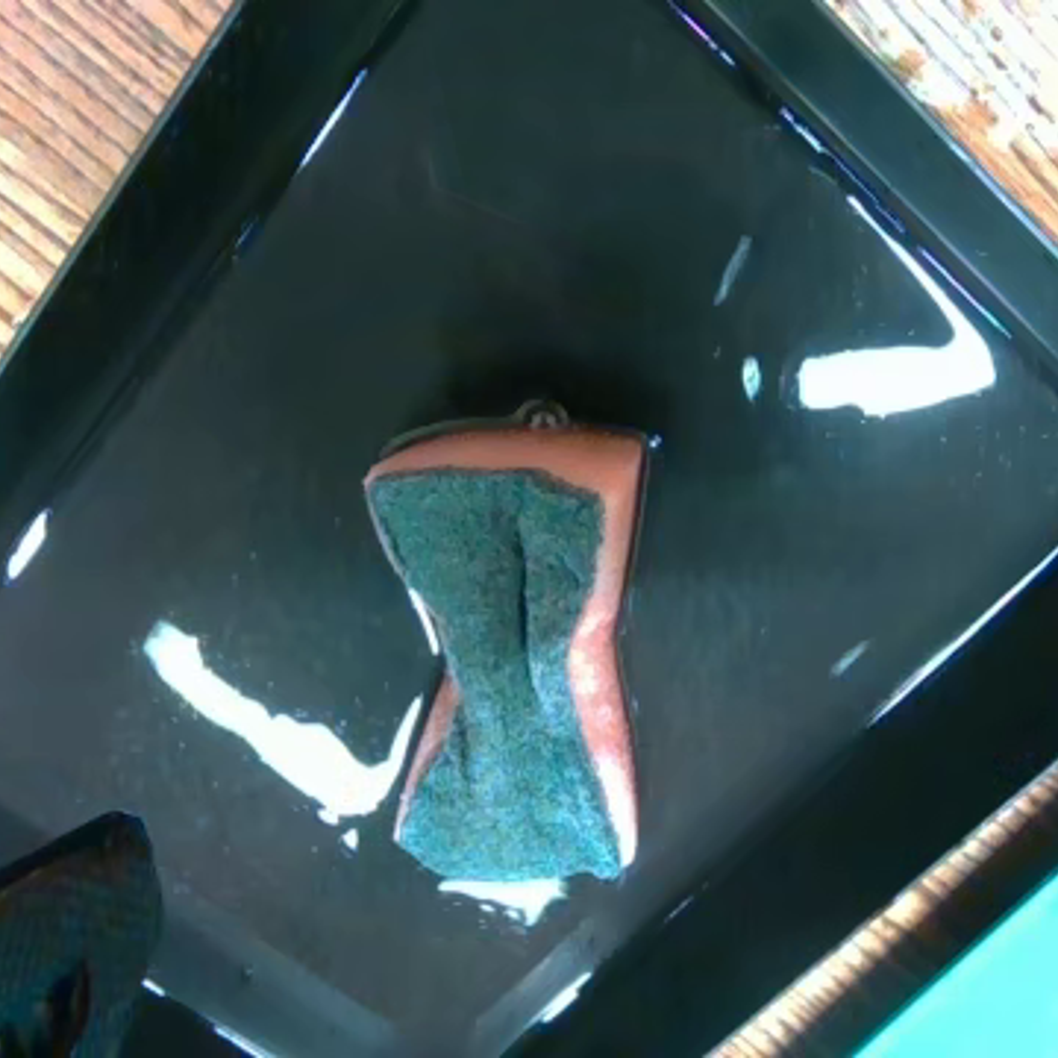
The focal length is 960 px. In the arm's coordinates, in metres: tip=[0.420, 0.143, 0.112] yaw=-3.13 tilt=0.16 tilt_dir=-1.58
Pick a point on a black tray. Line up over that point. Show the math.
Black tray: pixel (119, 442)
Spot straight below the gripper: (615, 584)
Error right in the image ~ -0.104 m
Error up in the image ~ 0.020 m
Image right, in the arm's axes = (cos(yaw), sin(yaw)) = (cos(-3.13), sin(-3.13)) = (-1.000, -0.012)
Image up, in the arm's axes = (-sin(yaw), cos(yaw)) = (0.012, -1.000)
Move = error right * image right + error up * image up = -0.104 * (-1.000, -0.012) + 0.020 * (0.012, -1.000) = (0.104, -0.019) m
Target = tip + move = (0.420, 0.143) + (0.104, -0.019) = (0.524, 0.124) m
Distance to move = sqrt(0.104**2 + (-0.019)**2) = 0.106 m
Lined up to begin with (within 0.02 m)? 0.106 >= 0.02, so no
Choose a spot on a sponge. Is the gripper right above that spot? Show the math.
Sponge: pixel (509, 662)
Spot straight below the gripper: (615, 584)
Error right in the image ~ -0.019 m
Error up in the image ~ -0.016 m
Image right, in the arm's axes = (cos(yaw), sin(yaw)) = (cos(-3.13), sin(-3.13)) = (-1.000, -0.012)
Image up, in the arm's axes = (-sin(yaw), cos(yaw)) = (0.012, -1.000)
Move = error right * image right + error up * image up = -0.019 * (-1.000, -0.012) + (-0.016) * (0.012, -1.000) = (0.019, 0.016) m
Target = tip + move = (0.420, 0.143) + (0.019, 0.016) = (0.439, 0.159) m
Distance to move = sqrt(0.019**2 + 0.016**2) = 0.025 m
Lined up (within 0.02 m)? 0.025 >= 0.02, so no
